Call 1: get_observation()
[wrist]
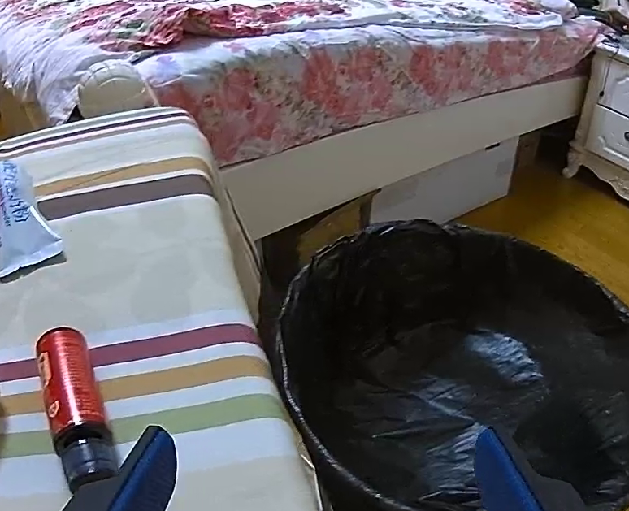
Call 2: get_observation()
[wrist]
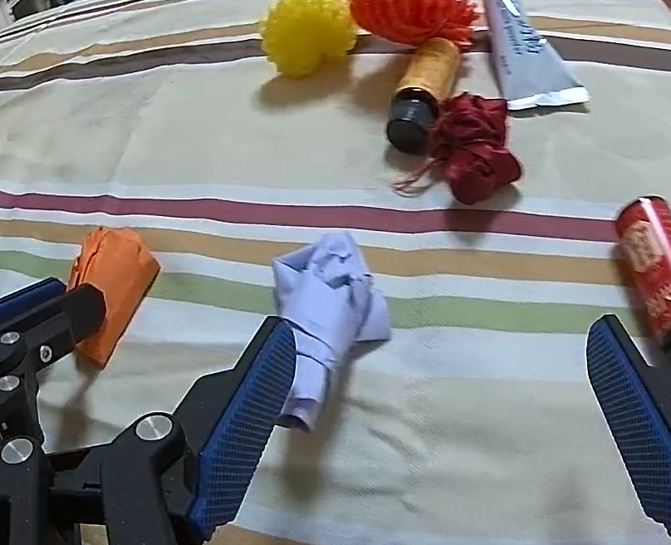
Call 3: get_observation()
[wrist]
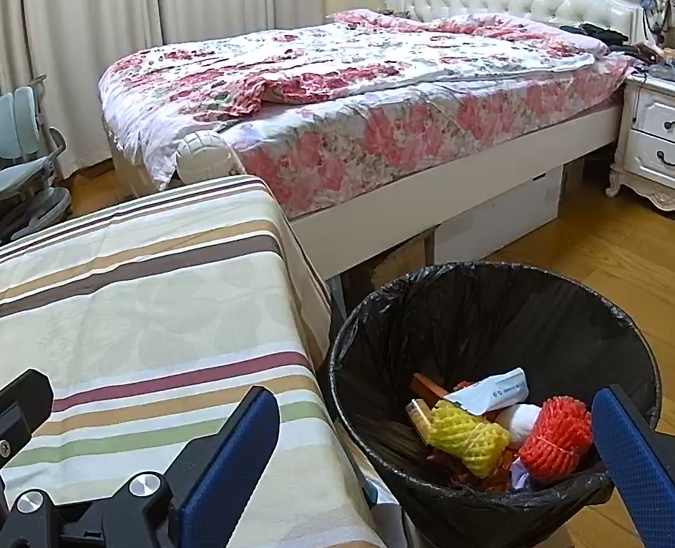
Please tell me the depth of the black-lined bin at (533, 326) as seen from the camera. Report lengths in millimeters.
425
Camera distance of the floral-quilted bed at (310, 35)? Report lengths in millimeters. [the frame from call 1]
835
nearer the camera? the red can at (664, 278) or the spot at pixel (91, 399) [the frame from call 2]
red can at (664, 278)
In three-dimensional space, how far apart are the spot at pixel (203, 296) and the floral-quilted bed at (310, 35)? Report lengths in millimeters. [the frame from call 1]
727
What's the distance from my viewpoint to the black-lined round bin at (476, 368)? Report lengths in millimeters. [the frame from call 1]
404
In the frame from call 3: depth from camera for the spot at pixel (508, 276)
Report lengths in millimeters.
434
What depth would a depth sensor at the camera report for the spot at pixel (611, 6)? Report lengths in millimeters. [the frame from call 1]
1583
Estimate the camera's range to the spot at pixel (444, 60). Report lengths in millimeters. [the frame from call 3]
1074
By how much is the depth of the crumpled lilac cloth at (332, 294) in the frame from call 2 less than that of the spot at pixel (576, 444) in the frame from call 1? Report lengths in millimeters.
146
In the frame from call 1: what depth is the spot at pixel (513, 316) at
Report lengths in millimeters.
403
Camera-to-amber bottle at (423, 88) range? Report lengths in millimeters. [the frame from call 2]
215
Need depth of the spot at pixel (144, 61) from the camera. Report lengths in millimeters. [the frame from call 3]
1761
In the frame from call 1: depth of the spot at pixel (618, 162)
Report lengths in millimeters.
1536
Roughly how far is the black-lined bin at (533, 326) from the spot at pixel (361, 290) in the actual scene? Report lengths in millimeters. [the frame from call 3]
745
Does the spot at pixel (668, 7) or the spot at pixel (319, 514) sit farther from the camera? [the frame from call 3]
spot at pixel (668, 7)
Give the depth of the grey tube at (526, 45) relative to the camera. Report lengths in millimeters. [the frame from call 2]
230
